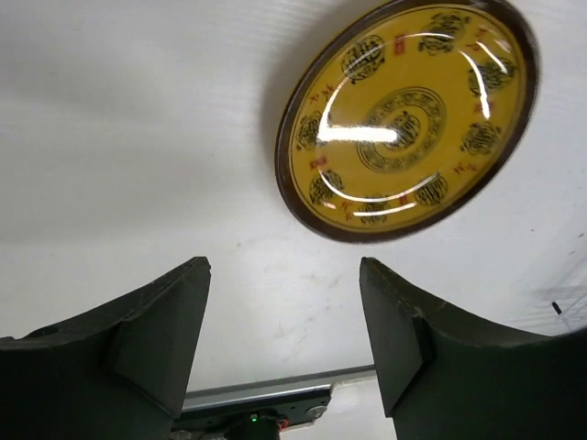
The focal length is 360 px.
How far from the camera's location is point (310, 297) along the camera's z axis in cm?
30.1

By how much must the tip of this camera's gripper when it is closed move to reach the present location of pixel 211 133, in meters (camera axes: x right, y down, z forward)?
(-0.037, -0.063, 0.032)

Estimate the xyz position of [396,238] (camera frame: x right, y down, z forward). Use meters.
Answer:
(0.071, 0.010, 0.254)

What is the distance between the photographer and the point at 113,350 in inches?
2.90

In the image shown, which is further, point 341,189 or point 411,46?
point 341,189

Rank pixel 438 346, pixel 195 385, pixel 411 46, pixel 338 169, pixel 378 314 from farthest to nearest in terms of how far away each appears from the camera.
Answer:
pixel 195 385 > pixel 338 169 > pixel 411 46 > pixel 378 314 > pixel 438 346

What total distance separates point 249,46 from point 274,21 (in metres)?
0.015

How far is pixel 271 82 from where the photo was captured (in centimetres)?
17.1

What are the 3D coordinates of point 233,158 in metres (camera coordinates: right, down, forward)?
(-0.034, -0.036, 0.194)

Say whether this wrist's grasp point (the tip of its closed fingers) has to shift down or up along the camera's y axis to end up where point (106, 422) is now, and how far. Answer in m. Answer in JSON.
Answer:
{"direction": "down", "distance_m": 0.025}

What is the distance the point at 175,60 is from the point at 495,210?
0.830 feet

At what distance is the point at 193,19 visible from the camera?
5.75 inches

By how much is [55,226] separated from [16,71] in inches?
3.32

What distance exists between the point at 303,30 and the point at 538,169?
20.8cm

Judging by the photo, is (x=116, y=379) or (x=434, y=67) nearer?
(x=116, y=379)

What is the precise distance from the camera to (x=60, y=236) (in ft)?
0.662

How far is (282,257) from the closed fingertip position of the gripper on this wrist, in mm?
109

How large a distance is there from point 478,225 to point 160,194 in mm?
242

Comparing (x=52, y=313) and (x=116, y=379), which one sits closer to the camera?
(x=116, y=379)

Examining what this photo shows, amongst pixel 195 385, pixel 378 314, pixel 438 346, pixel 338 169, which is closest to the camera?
pixel 438 346

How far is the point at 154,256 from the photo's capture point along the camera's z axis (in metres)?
0.228

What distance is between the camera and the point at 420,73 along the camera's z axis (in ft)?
0.601

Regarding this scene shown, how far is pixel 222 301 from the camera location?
0.276 metres

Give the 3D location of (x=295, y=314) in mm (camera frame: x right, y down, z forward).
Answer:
(0, 78, 313)

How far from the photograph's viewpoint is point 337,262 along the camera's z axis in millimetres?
278

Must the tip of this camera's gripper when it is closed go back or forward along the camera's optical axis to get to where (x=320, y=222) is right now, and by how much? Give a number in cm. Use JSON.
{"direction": "forward", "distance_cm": 7.6}

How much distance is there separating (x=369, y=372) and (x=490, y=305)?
0.533ft
